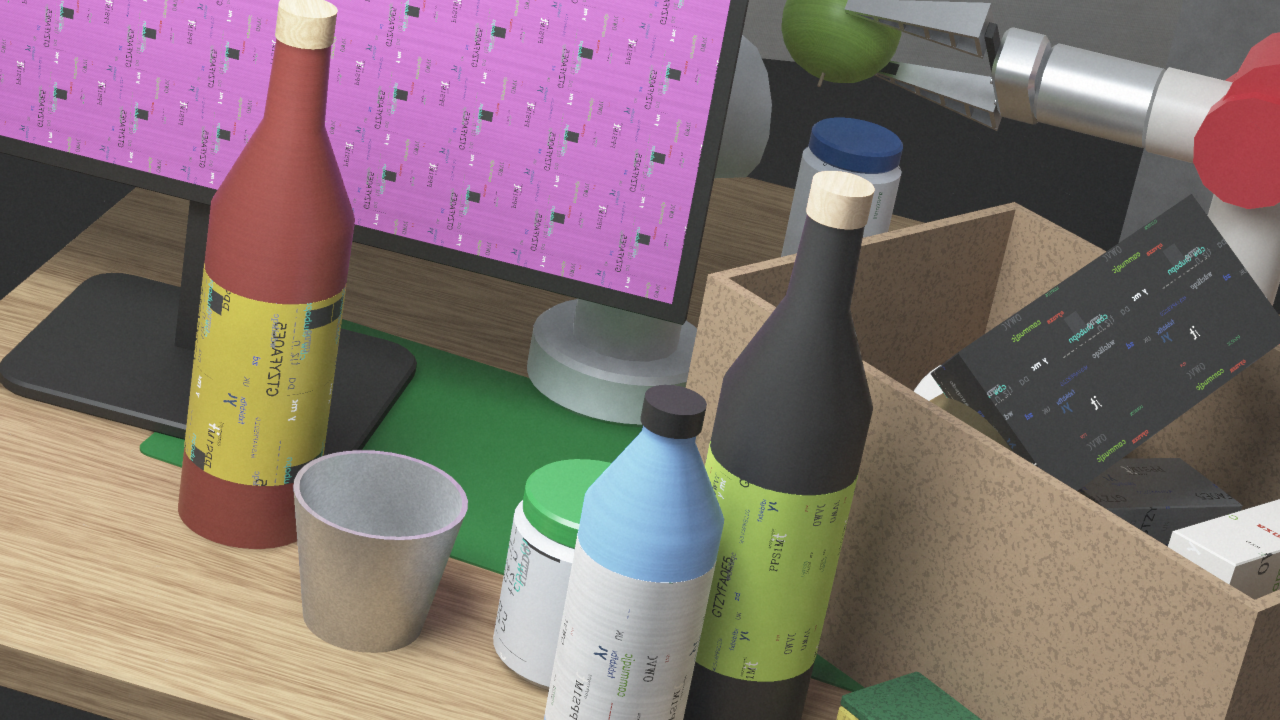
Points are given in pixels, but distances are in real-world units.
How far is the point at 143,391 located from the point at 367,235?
0.161m

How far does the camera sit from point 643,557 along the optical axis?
1.341 meters

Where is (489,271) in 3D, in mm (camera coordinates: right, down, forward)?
(-87, -51, 1633)

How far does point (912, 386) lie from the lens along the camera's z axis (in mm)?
1716

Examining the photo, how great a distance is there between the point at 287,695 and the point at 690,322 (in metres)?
0.549

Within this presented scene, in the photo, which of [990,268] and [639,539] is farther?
[990,268]

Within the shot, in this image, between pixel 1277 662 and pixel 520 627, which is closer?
pixel 1277 662

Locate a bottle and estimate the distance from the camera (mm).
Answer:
[270,304], 1471 mm

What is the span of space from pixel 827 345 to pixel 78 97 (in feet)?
1.718

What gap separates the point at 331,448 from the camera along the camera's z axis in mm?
1632

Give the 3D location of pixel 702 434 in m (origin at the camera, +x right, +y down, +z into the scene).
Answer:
(0.035, 0.042, 1.575)

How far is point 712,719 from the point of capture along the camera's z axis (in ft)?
4.743

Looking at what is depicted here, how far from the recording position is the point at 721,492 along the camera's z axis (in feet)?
4.596

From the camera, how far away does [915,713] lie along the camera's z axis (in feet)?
4.743

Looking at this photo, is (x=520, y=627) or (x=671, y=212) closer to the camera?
(x=520, y=627)

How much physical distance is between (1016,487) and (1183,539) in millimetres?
86

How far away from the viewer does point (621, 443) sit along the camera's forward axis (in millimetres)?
1718

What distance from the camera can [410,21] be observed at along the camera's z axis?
1.580m
